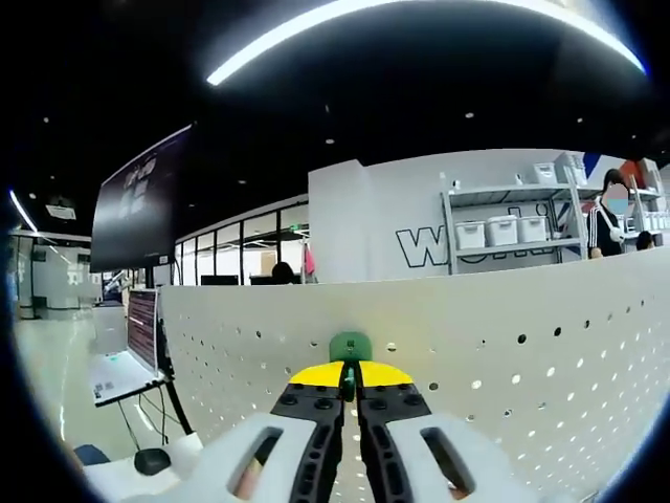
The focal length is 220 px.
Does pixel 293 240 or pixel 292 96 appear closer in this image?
pixel 292 96

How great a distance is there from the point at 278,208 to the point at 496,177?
3503 mm

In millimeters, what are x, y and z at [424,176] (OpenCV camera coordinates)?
(953, -1001, 2499)

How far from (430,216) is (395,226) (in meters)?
0.45

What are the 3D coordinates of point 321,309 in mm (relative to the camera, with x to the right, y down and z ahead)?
(-16, 32, 135)

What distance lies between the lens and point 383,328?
0.12m

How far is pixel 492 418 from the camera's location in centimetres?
8.7

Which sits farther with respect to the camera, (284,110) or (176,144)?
(284,110)

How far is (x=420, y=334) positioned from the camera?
0.11m

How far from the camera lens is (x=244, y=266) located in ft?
13.36

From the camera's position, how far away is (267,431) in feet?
0.16

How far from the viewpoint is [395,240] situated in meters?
2.60

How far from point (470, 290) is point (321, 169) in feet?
10.04

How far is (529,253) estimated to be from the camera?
194.1 cm

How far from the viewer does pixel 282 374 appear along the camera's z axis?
0.481ft

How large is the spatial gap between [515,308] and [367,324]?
0.09m

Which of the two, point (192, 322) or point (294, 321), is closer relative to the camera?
point (294, 321)
